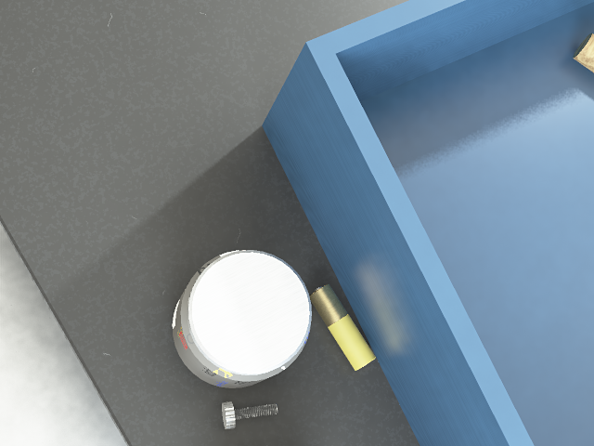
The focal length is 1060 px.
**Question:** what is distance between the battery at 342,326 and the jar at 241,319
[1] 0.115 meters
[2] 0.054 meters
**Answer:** 1

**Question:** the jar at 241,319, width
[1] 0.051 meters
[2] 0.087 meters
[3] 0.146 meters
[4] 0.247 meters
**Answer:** 2

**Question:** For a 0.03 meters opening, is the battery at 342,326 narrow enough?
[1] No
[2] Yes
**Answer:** 2

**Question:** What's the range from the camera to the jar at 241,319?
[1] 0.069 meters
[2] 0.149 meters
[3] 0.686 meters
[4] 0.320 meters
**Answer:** 3

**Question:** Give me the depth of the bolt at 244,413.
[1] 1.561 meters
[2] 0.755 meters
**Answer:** 2

